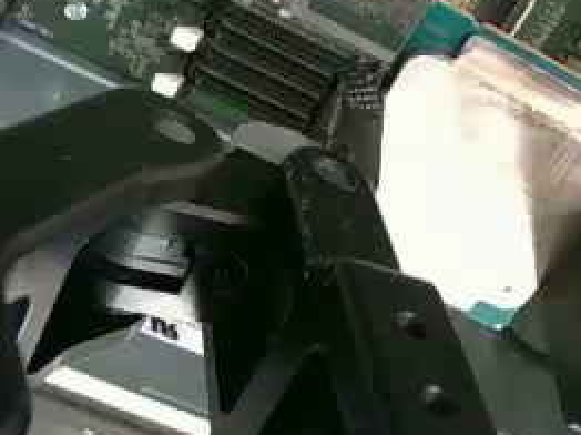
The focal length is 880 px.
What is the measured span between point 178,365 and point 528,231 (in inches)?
5.15

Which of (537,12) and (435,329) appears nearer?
(435,329)

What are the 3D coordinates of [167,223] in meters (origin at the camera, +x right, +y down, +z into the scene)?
(-0.014, 0.001, 0.104)

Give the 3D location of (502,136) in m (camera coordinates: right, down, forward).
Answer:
(0.034, -0.013, 0.139)

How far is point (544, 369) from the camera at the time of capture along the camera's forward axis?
1.046ft

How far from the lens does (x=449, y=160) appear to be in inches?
5.61

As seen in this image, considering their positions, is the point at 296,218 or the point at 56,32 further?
the point at 56,32

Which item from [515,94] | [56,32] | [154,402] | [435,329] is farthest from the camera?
[56,32]

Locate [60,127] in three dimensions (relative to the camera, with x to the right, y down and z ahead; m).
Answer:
(-0.024, -0.009, 0.097)

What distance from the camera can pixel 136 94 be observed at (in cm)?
11.0

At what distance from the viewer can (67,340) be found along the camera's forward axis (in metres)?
0.099

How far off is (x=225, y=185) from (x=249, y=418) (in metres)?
0.029

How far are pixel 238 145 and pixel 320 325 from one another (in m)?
0.037

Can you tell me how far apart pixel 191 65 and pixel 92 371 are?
13.8 centimetres

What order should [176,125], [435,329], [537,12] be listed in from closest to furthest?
[435,329] → [176,125] → [537,12]

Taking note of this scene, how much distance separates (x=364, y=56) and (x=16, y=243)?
0.838 feet

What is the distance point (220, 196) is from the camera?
0.109 metres

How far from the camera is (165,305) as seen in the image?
0.105m

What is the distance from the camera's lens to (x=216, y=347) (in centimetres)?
10.9

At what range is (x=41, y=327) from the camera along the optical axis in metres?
0.096

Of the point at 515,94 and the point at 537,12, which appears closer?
the point at 515,94

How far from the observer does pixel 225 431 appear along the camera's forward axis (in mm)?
103
